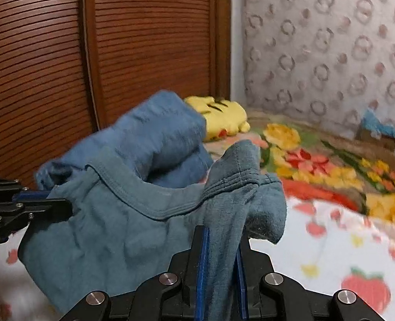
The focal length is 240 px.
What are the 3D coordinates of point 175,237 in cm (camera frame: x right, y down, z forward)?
(-1.4, 4.6, 14.3)

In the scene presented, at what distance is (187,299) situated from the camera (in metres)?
0.07

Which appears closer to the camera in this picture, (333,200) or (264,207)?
(264,207)

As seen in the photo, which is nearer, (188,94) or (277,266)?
(277,266)

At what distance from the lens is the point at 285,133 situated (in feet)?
4.07

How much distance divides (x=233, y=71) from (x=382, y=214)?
1830 mm

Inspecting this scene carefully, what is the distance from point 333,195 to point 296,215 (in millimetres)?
565

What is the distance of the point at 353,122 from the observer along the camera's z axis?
1.65 meters

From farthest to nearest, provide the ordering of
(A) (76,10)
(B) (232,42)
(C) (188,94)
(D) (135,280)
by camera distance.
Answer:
(B) (232,42), (C) (188,94), (A) (76,10), (D) (135,280)

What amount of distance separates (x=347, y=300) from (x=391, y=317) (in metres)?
0.28

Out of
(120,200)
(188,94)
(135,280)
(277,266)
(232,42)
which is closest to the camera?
(135,280)

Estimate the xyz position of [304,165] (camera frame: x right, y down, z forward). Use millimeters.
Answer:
(473, 16, 1011)

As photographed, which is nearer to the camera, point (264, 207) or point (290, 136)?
point (264, 207)

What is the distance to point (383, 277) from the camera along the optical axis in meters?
0.24

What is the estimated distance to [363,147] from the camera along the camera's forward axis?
1090mm

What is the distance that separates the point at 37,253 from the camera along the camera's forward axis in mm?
150

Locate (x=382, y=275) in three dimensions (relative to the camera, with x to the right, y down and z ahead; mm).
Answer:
(257, 160, 240)

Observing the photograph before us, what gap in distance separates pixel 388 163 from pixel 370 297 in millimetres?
1061

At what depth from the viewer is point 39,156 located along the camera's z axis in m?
0.73

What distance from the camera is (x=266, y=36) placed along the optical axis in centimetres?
187.9

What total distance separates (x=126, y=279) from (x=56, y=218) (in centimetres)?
8.9

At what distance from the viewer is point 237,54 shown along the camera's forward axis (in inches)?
82.78

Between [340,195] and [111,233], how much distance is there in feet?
2.95
